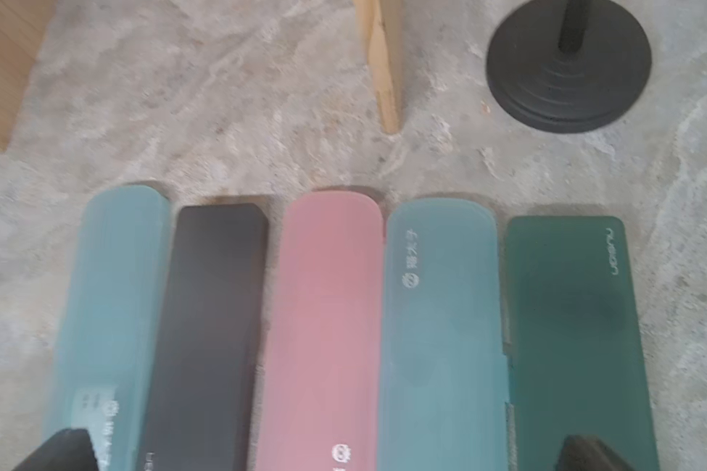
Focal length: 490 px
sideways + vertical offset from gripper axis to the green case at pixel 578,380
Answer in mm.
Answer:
Right by 145 mm, down by 136 mm
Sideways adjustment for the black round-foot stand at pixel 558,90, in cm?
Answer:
Right by 17 cm
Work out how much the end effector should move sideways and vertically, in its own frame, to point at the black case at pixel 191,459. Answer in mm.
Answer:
Left by 87 mm, down by 207 mm
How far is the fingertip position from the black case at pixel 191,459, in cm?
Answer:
27 cm
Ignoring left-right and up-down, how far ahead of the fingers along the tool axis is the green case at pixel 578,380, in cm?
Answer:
14 cm
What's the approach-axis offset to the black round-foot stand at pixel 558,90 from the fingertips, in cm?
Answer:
28 cm
